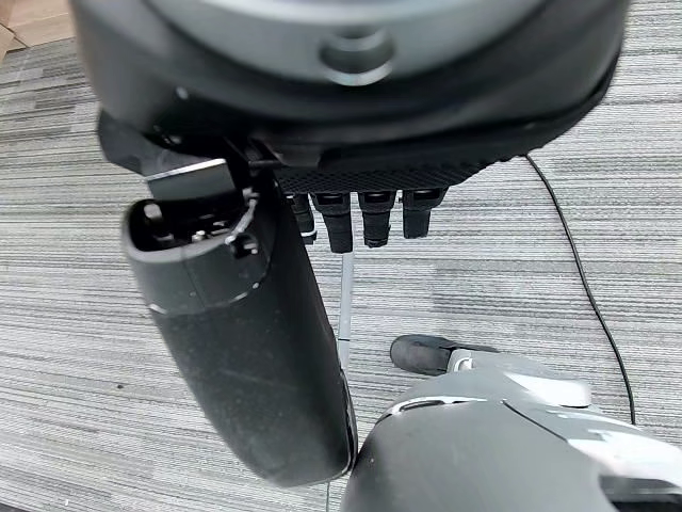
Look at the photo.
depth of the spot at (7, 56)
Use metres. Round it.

0.95 m

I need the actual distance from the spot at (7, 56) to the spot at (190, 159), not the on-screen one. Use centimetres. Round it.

146 cm

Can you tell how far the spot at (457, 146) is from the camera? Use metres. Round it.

0.06 m

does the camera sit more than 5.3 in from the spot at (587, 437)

no

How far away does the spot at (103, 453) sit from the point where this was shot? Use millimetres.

692 mm

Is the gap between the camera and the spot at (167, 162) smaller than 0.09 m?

yes

